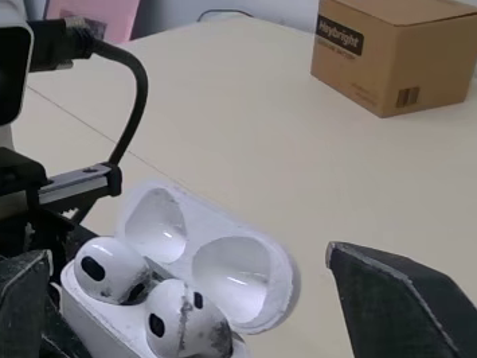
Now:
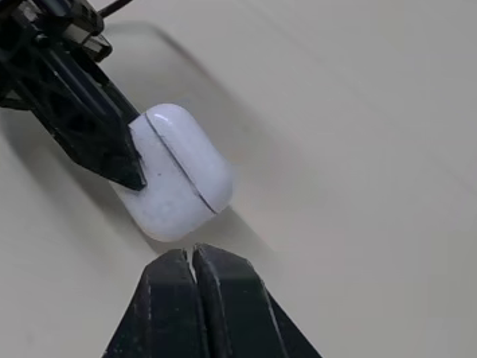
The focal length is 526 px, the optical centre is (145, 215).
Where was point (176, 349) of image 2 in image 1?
on the gripper
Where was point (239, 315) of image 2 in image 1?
on the gripper
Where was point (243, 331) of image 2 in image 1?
on the gripper
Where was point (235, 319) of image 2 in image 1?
on the gripper
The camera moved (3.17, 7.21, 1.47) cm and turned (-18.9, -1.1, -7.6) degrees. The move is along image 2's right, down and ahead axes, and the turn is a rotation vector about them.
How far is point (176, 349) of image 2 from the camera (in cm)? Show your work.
Same point in image 1: it moves with the camera, so can't triangulate
Estimated depth ~ 6.6 cm
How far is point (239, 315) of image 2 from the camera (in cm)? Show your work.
Same point in image 1: it moves with the camera, so can't triangulate
Estimated depth ~ 7.1 cm
